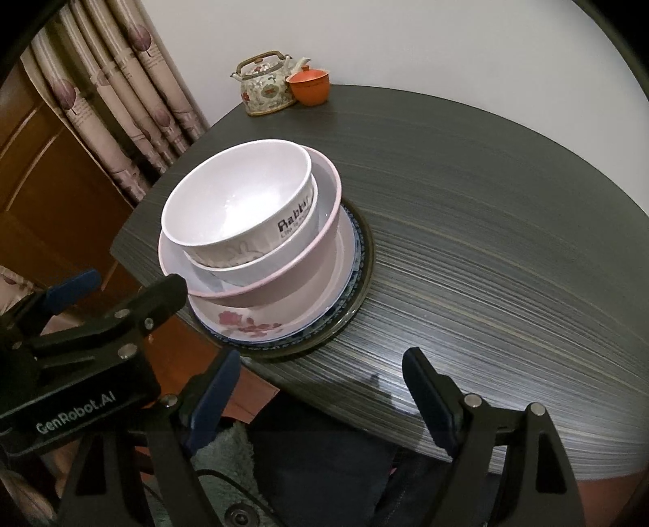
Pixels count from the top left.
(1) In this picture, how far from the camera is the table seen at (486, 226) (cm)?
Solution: 25.4 cm
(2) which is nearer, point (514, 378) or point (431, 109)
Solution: Point (514, 378)
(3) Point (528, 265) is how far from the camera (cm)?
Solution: 22.2 cm
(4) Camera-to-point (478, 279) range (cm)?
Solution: 22.8 cm
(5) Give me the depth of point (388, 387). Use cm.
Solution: 20.3 cm
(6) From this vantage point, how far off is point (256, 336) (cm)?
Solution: 20.5 cm
